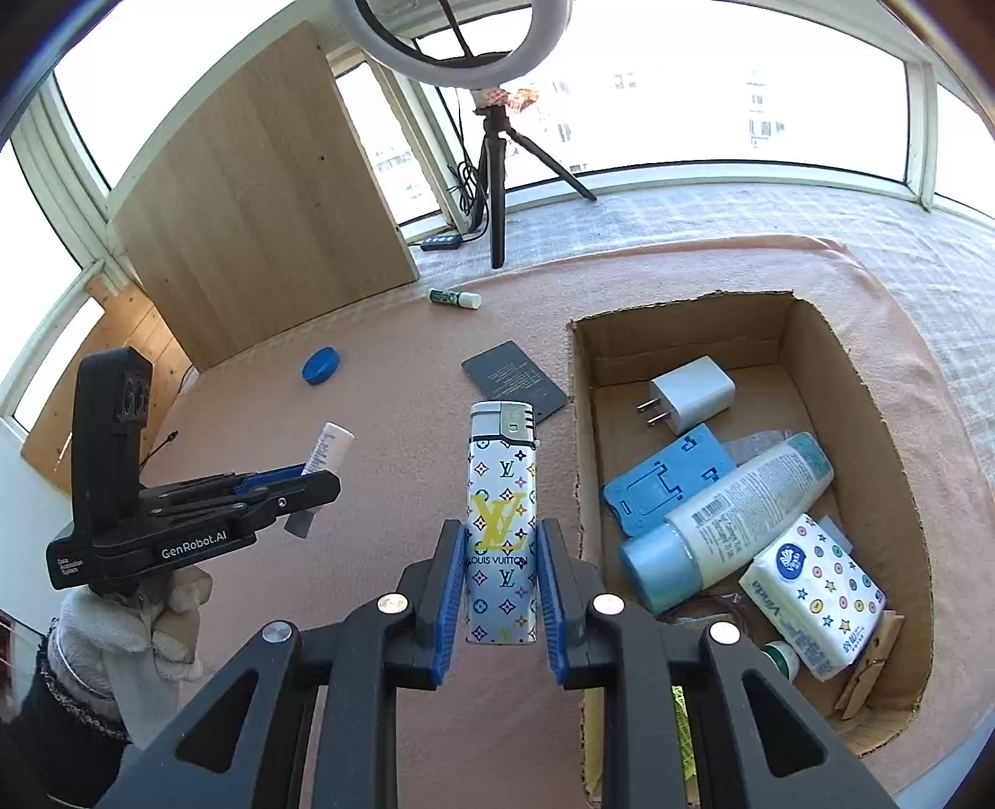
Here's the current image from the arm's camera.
Operator: Suppose the robot picks up the lotion bottle at (734, 516), then the white patterned lighter. Which way does its hand move between the picks, left or right? Answer in JSON.
Robot: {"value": "left"}
Operator: To tow the white charger further from the centre of the photo, which side of it should the rope be tied to, left or right? Answer in JSON.
Robot: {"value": "right"}
Operator: If the picture stays fixed, which way must the frame move to put the white charger in the centre, right or left? Answer in JSON.
Robot: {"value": "right"}
Operator: If a flashlight at the lotion bottle at (734, 516) were aimed straight at the white patterned lighter, which way across the photo would its beam point, left or right? Answer in JSON.
Robot: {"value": "left"}
